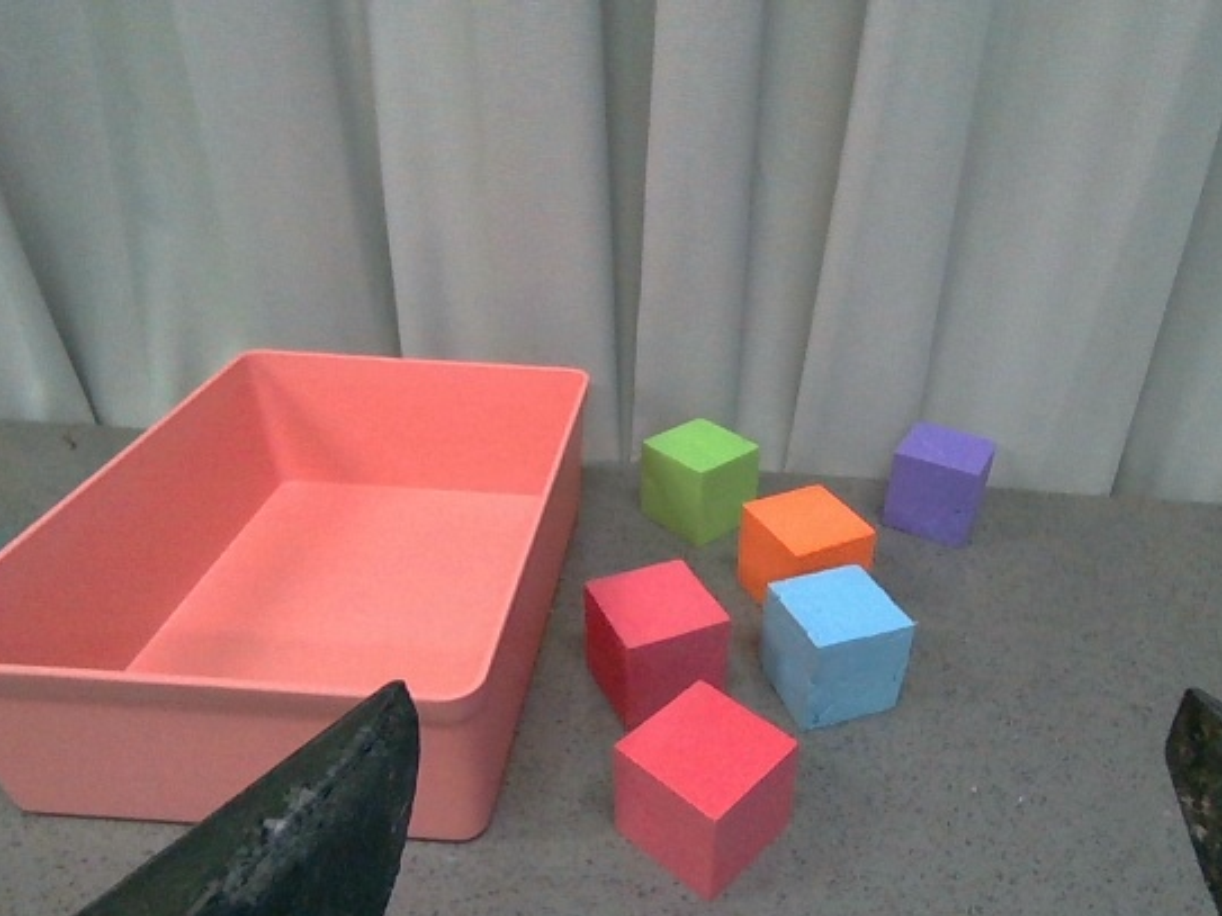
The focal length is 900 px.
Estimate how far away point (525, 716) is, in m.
0.487
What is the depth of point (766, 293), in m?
0.667
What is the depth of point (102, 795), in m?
0.403
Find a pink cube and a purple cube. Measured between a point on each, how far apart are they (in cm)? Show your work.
Pink cube: pixel (707, 766), depth ~ 38.8 cm
Purple cube: pixel (941, 467), depth ~ 63.0 cm
Offset in the image plane ~ 22.5 cm
Depth offset = 63.0 - 38.8 = 24.2 cm
Distance = sqrt(offset in the image plane**2 + depth offset**2) = sqrt(22.5**2 + 24.2**2) = 33.0 cm
